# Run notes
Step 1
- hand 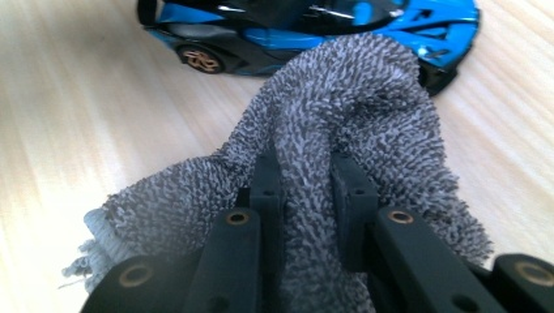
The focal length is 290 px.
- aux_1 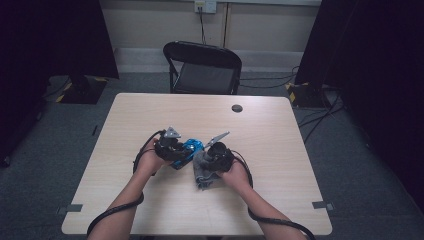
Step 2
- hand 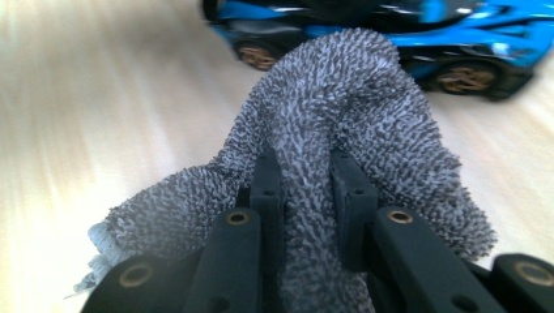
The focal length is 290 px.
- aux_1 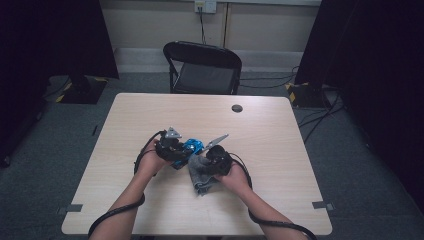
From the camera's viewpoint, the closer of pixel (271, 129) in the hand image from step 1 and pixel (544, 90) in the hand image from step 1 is pixel (271, 129) in the hand image from step 1.
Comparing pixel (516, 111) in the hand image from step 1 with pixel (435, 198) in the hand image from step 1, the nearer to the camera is pixel (435, 198) in the hand image from step 1.
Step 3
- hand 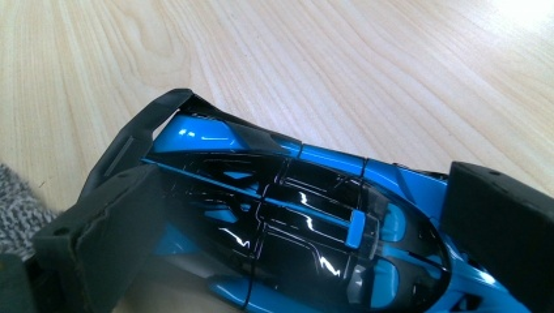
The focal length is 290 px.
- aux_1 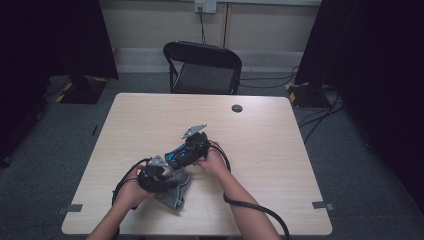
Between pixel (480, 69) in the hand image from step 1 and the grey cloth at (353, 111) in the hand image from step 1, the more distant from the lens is pixel (480, 69) in the hand image from step 1.
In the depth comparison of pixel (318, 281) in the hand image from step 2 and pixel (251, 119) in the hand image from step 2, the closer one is pixel (318, 281) in the hand image from step 2.
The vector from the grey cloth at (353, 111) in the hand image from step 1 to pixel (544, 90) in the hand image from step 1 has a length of 9.8 centimeters.
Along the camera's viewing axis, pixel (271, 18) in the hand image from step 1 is 10.9 centimeters out.
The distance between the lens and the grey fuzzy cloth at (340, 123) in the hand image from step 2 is 9.1 centimeters.
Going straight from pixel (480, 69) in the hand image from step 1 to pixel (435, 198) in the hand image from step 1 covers 8.6 centimeters.
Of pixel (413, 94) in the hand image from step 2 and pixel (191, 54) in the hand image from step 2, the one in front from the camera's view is pixel (413, 94) in the hand image from step 2.
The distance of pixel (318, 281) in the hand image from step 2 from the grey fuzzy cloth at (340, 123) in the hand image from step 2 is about 4.8 centimeters.
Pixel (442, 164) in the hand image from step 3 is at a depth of 13.0 centimeters.
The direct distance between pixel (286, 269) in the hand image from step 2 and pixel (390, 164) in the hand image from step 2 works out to 4.2 centimeters.
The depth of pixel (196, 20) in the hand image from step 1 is 12.6 centimeters.
